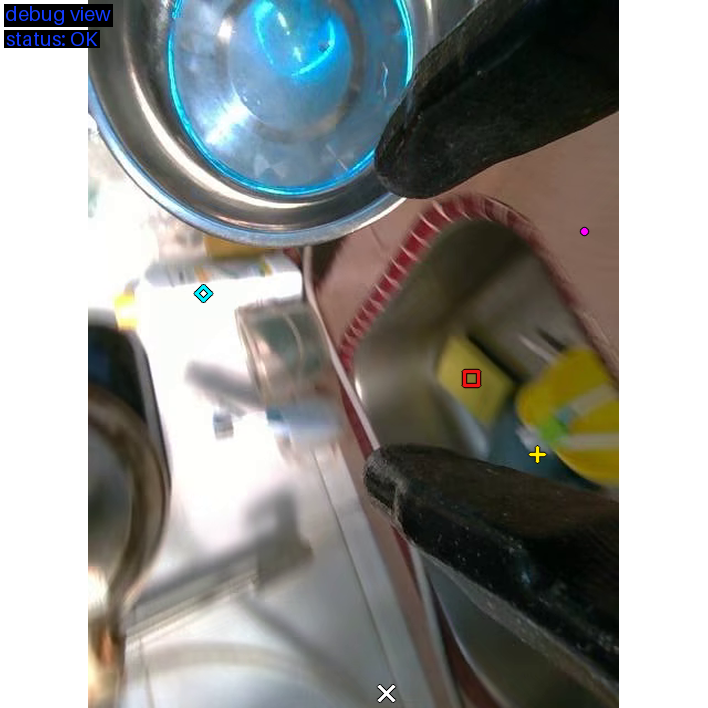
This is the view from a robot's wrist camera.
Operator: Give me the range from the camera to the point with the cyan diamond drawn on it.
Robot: 20.9 inches
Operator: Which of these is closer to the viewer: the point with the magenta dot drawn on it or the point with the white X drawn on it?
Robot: the point with the magenta dot drawn on it
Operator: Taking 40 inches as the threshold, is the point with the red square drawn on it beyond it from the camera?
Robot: no
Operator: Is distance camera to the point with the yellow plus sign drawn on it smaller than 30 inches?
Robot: yes
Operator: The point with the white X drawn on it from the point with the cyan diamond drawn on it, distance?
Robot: 19.4 inches
